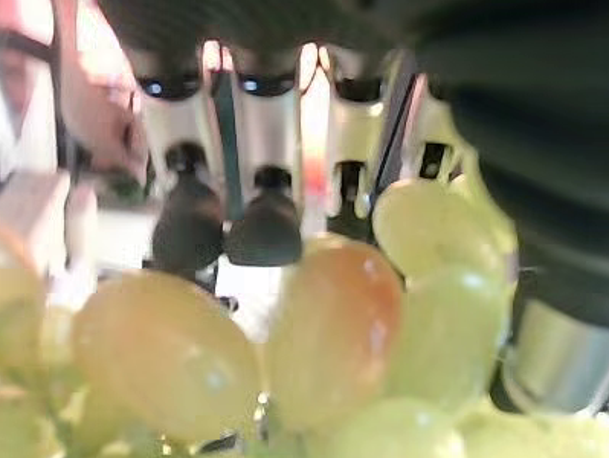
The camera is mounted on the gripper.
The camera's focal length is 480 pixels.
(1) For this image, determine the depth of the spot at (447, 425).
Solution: 8.5 cm
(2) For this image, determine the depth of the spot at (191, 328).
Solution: 8.5 cm
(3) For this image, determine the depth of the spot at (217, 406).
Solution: 8.7 cm
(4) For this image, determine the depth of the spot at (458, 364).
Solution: 9.1 cm
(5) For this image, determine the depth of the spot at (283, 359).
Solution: 9.2 cm
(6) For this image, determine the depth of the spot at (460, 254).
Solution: 9.8 cm
